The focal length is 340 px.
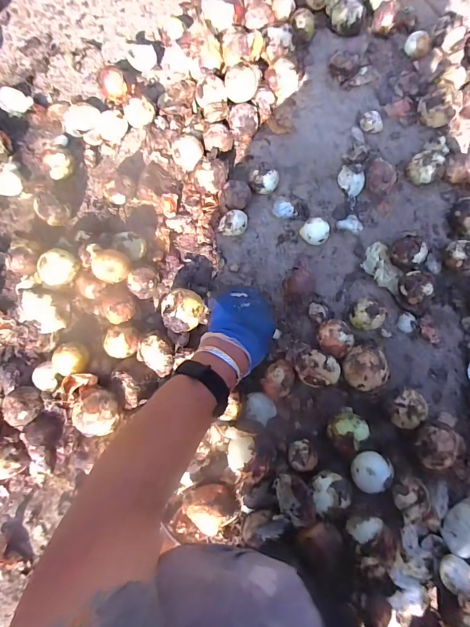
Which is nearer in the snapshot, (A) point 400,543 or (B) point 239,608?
(B) point 239,608

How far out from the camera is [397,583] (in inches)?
19.44

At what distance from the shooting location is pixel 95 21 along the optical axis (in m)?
0.708

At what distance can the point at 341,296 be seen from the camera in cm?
59.6

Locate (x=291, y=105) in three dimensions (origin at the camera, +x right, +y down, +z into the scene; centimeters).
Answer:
(11.5, -42.2, 68.5)

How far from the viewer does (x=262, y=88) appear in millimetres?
643

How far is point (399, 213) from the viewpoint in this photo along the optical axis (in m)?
0.649

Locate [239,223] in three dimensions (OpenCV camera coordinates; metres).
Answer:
(0.008, -0.156, 0.581)

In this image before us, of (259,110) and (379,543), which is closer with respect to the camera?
(379,543)

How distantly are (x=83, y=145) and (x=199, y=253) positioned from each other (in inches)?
12.02

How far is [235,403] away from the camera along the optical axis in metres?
0.514

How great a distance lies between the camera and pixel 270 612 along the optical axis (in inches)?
8.67

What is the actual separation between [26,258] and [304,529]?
22.99 inches

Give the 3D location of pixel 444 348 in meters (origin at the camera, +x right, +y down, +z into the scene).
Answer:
(0.364, 0.060, 0.584)

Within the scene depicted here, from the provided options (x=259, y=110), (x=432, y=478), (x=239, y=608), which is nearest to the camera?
(x=239, y=608)

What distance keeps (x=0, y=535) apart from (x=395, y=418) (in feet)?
1.999

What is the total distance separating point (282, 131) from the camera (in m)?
0.660

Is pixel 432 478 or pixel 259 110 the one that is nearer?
pixel 432 478

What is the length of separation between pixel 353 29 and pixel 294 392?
2.486 feet

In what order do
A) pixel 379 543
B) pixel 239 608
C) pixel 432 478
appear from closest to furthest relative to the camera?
pixel 239 608, pixel 379 543, pixel 432 478

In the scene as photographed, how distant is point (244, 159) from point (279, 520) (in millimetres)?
624

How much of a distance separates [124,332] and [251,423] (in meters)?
0.245

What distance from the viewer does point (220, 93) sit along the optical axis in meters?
0.636
